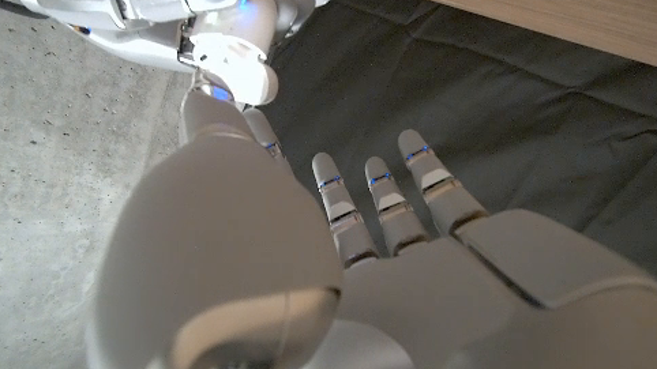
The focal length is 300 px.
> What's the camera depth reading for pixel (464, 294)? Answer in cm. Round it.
6cm
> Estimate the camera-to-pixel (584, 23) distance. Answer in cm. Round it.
37cm
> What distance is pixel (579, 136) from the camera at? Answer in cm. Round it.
43cm
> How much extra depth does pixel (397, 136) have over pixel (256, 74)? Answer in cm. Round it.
43cm
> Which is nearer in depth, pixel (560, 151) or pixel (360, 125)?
pixel (560, 151)
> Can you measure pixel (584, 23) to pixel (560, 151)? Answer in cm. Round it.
15cm
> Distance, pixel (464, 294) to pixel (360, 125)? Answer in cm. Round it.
60cm
